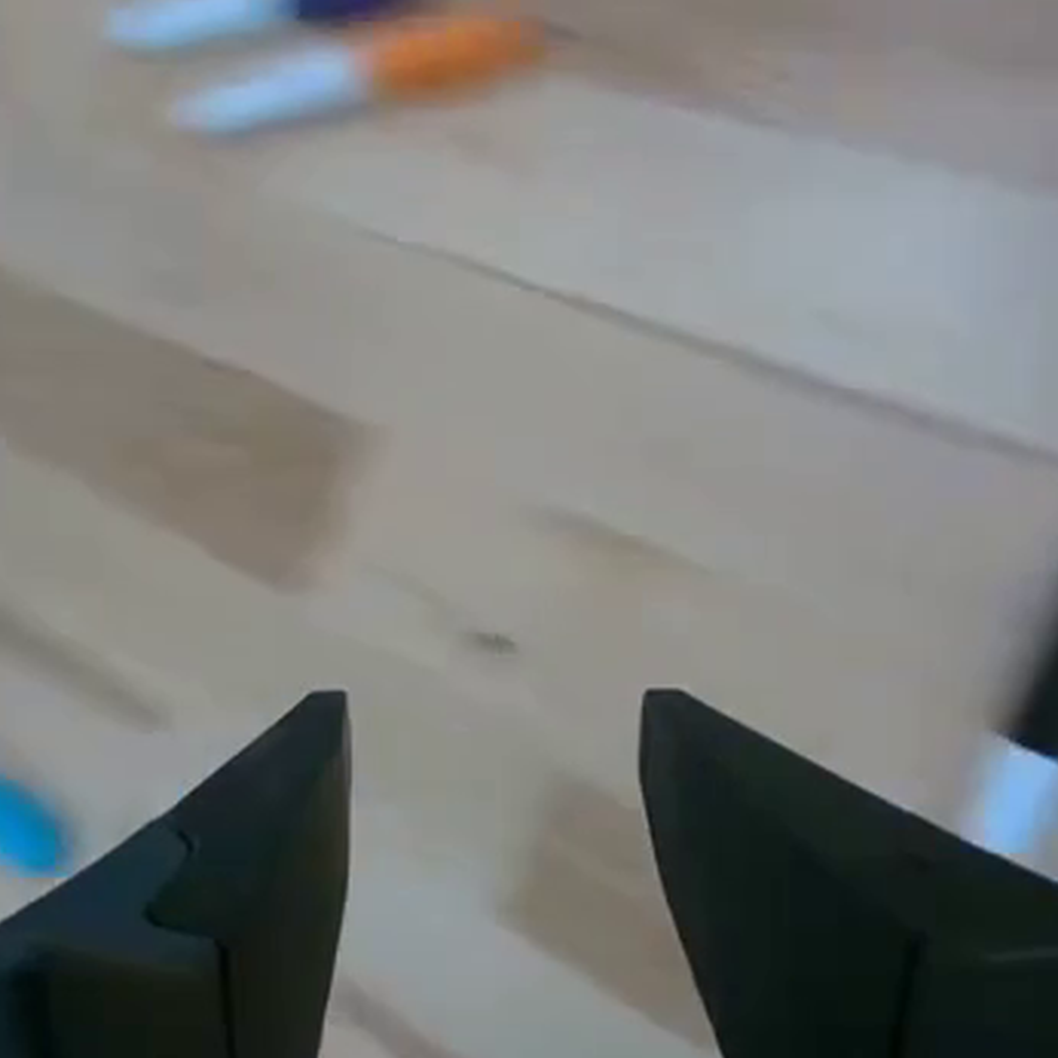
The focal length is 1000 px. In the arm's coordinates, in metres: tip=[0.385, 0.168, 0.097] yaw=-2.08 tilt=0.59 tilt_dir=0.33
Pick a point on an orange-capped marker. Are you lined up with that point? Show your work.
Orange-capped marker: pixel (429, 56)
Where the gripper would land: (689, 651)
Error right in the image ≈ -0.056 m
Error up in the image ≈ 0.136 m
Image right, in the arm's axes = (cos(yaw), sin(yaw)) = (cos(-2.08), sin(-2.08)) = (-0.487, -0.873)
Image up, in the arm's axes = (-sin(yaw), cos(yaw)) = (0.873, -0.487)
Move = error right * image right + error up * image up = -0.056 * (-0.487, -0.873) + 0.136 * (0.873, -0.487) = (0.146, -0.017) m
Goal = tip + move = (0.385, 0.168) + (0.146, -0.017) = (0.531, 0.151) m
Length of the move = sqrt(0.146^2 + (-0.017)^2) = 0.147 m
Lined up (within 0.02 m)? 0.147 >= 0.02, so no
